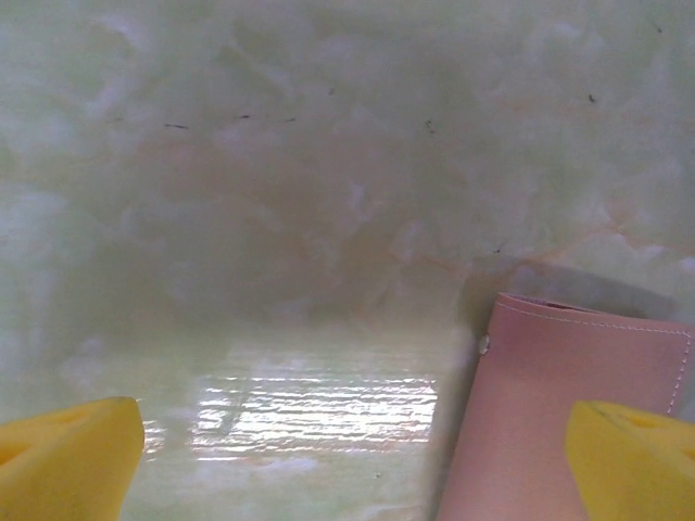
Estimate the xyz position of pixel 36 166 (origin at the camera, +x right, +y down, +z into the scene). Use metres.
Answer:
(-0.075, -0.023, 0.102)

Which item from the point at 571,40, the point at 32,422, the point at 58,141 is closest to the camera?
the point at 32,422

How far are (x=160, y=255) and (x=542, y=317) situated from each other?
0.347 ft

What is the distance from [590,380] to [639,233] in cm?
5.3

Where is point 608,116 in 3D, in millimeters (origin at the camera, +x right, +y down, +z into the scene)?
(81, -44, 131)

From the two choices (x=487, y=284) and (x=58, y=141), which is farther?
(x=487, y=284)

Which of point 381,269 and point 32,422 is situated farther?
point 381,269

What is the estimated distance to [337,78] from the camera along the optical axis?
0.113 metres

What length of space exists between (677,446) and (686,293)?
0.343ft

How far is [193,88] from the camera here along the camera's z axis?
106mm

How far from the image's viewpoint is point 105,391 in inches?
4.47

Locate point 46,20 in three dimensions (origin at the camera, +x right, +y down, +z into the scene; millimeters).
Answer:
(-70, -55, 98)

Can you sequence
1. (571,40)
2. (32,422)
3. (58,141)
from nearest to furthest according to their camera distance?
(32,422)
(58,141)
(571,40)

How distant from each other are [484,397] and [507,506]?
3.5 cm

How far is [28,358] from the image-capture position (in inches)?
4.27

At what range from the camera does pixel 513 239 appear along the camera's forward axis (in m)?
0.131

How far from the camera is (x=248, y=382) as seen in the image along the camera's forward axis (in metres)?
0.121

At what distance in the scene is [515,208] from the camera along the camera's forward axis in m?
0.130

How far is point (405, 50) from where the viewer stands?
0.378ft

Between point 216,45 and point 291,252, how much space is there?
0.183 feet

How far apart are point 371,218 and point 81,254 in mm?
76

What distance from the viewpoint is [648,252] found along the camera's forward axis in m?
0.142
